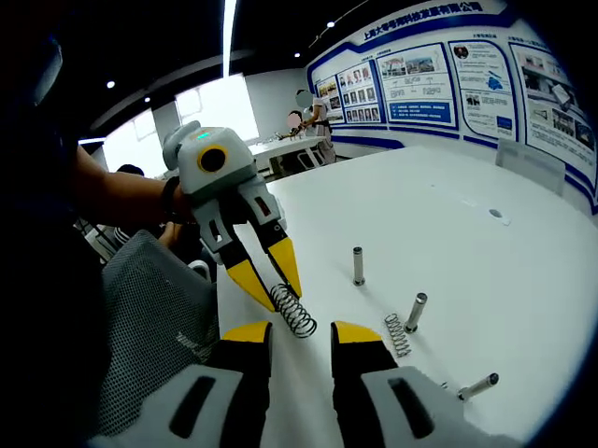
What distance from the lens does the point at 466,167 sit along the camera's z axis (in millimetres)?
563

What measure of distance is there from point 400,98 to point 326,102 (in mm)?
2084

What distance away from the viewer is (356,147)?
10.963 feet

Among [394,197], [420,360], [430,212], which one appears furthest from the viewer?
[394,197]

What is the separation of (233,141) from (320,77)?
4.483 meters

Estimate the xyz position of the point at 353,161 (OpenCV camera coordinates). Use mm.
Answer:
(230, -318, 834)

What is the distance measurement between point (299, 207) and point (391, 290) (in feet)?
1.104

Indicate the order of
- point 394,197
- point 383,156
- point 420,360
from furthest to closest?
point 383,156, point 394,197, point 420,360

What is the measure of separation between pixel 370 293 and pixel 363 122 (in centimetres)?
338.1

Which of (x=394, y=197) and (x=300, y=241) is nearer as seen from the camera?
(x=300, y=241)

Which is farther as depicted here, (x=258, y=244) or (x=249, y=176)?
(x=258, y=244)

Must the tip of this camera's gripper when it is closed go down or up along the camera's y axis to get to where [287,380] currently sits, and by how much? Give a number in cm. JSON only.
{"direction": "down", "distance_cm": 9.3}

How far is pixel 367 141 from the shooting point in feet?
9.836

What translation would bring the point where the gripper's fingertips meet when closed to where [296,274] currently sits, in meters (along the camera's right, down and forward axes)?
(-0.009, -0.028, 0.022)

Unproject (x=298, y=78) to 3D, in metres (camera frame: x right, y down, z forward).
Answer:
(-0.100, -3.631, 3.676)

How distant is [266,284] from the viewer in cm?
29.5

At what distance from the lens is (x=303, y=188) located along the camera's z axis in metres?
0.640

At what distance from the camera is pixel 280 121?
400.5 centimetres

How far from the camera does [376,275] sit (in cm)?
26.1

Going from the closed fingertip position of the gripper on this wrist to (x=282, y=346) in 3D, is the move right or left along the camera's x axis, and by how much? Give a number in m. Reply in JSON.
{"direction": "left", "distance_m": 0.027}

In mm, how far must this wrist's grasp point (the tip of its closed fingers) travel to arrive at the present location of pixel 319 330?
100

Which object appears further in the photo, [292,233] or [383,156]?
[383,156]

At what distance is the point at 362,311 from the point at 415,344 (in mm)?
80

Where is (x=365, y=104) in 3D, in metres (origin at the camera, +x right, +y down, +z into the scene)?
(1.014, -2.046, 2.581)

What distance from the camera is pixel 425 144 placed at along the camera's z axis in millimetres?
1949

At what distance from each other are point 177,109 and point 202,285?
15.286 feet

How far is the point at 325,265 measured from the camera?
0.305 meters
